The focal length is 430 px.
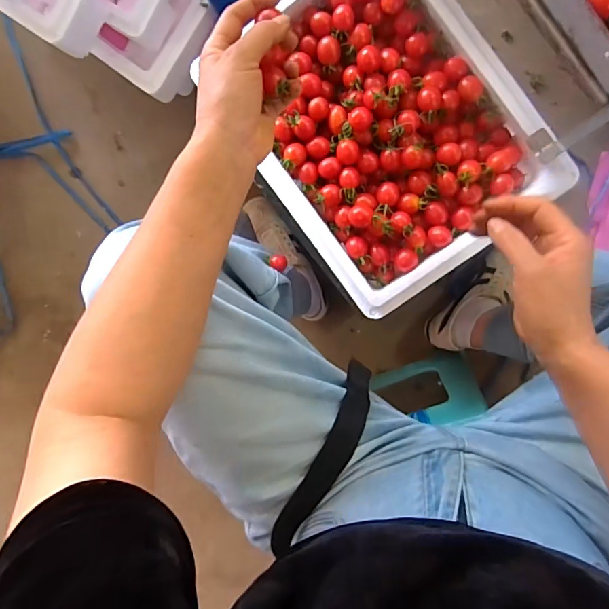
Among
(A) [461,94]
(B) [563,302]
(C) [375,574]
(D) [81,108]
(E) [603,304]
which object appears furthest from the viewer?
(D) [81,108]

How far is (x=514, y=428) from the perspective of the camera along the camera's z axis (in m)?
0.475

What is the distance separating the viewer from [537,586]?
0.774 feet

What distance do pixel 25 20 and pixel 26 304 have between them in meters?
0.542

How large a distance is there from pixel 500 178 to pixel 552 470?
11.33 inches

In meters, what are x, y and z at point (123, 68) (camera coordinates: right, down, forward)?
(-0.257, -0.334, 0.583)

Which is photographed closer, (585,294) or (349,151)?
(585,294)

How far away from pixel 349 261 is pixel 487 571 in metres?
0.298

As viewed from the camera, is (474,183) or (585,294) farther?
(474,183)

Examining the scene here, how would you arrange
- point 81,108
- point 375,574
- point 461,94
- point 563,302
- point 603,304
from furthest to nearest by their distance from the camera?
point 81,108
point 603,304
point 461,94
point 563,302
point 375,574

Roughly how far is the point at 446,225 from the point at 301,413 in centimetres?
25.2

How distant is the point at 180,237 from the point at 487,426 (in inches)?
15.39

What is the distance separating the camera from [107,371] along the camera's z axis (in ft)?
0.920

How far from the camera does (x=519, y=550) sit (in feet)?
0.867

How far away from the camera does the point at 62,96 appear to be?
2.539 feet

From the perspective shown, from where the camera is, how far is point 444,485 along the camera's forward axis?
0.376 meters

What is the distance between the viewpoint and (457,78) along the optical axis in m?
0.432

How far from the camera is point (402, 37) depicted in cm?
43.3

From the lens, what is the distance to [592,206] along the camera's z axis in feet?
2.359

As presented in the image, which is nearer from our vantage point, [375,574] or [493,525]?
[375,574]

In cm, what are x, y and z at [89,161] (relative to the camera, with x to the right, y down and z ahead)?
(-40.5, -27.1, 79.1)

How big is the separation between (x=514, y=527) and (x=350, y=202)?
327mm

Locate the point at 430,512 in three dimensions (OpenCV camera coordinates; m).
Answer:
(0.101, 0.167, 0.366)
